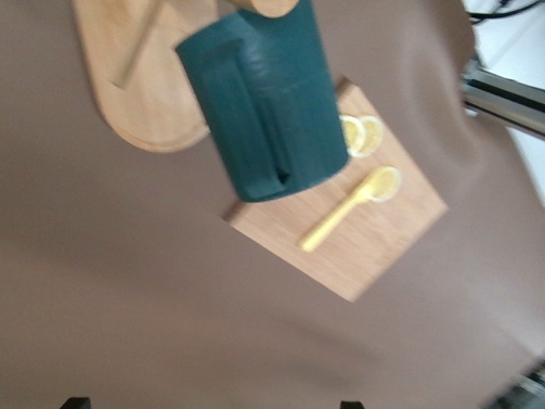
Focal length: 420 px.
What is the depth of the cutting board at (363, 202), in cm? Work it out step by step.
Actual size ~ 24.8 cm
Edges: (285, 260), (415, 164)
Size in the image = sqrt((415 - 285)**2 + (260 - 164)**2) = 162 px
Depth = focal length * actual size / size in the image = 420 * 24.8 / 162 = 64.3 cm
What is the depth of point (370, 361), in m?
0.98
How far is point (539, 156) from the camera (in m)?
0.77
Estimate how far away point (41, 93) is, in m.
0.41
